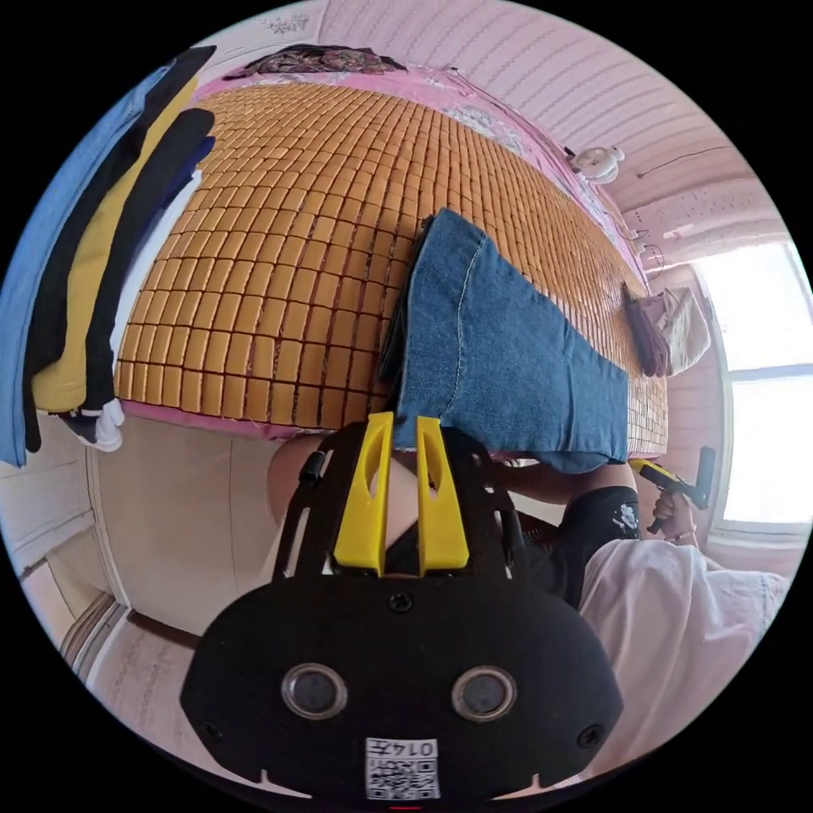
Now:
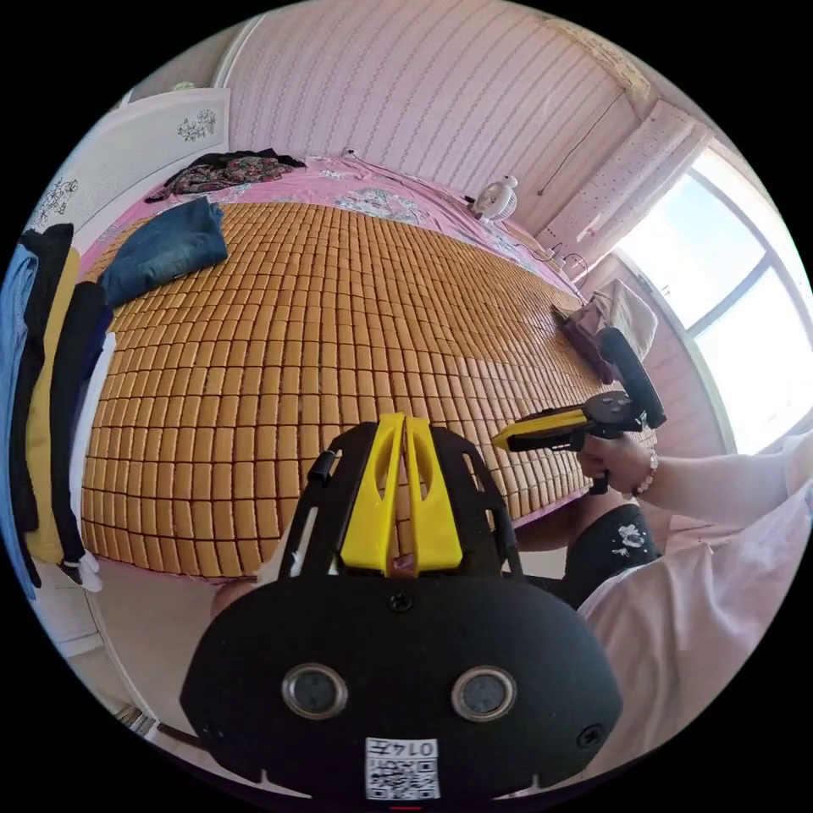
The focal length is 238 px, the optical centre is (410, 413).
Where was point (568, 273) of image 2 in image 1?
[644, 261]
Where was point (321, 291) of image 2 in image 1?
[434, 182]
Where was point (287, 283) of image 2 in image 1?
[400, 164]
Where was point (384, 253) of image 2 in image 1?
[490, 169]
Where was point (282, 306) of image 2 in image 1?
[395, 183]
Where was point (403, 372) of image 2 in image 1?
hidden
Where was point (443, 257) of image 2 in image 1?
[542, 194]
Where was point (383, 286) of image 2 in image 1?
[489, 198]
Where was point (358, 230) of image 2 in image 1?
[466, 141]
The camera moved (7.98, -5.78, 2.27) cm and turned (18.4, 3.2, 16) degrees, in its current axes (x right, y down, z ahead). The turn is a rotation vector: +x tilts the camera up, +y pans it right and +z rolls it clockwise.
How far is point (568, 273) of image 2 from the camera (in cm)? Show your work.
Same point in image 1: (644, 261)
Lens distortion: too large to triangulate
Depth ≈ 140.6 cm
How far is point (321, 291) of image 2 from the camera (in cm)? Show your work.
Same point in image 1: (434, 182)
Lens distortion: too large to triangulate
Depth ≈ 35.6 cm
